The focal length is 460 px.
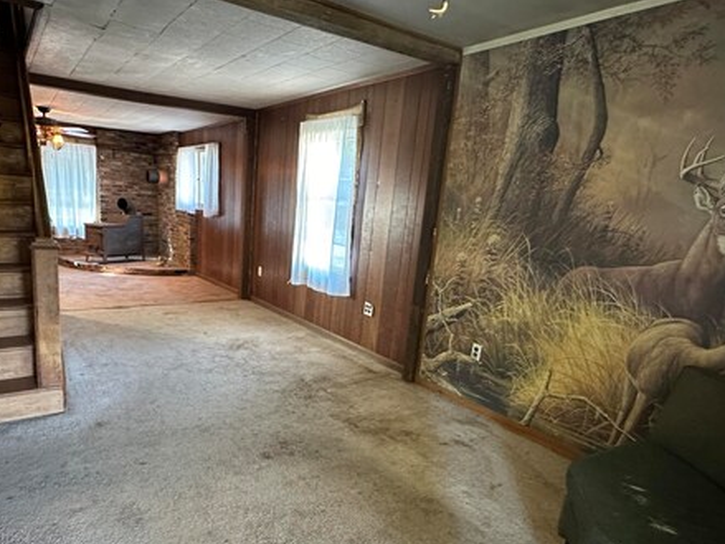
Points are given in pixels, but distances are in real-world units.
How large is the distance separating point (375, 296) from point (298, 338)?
99cm

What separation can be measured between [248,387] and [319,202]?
2014 mm

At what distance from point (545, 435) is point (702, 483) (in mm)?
1109

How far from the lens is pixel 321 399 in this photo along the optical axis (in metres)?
3.11

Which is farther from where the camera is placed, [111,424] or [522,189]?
[522,189]

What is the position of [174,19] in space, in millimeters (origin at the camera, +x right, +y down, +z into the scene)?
(-1173, -1542, 2936)

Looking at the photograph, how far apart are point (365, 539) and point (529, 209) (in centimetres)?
207

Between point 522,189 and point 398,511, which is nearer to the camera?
point 398,511

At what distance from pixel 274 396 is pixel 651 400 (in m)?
2.17

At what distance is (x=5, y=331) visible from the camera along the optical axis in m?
2.65

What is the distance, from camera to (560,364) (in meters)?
2.71

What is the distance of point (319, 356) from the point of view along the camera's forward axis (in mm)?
4015

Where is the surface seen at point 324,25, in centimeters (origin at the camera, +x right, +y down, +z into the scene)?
(-22, -130, 260)

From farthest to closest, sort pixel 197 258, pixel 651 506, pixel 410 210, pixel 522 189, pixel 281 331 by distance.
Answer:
1. pixel 197 258
2. pixel 281 331
3. pixel 410 210
4. pixel 522 189
5. pixel 651 506

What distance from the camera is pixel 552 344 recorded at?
2.75 metres

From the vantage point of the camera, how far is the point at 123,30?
3182 millimetres

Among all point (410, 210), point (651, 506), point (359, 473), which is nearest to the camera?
point (651, 506)

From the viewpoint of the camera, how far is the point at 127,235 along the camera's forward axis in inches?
323

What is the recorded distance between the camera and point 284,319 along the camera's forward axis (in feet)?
16.9

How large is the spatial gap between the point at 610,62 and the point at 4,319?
3674mm

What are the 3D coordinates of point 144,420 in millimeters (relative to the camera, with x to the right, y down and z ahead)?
(-1280, 874, 2555)

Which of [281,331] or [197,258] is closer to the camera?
[281,331]

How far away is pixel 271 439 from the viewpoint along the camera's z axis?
2.51 meters
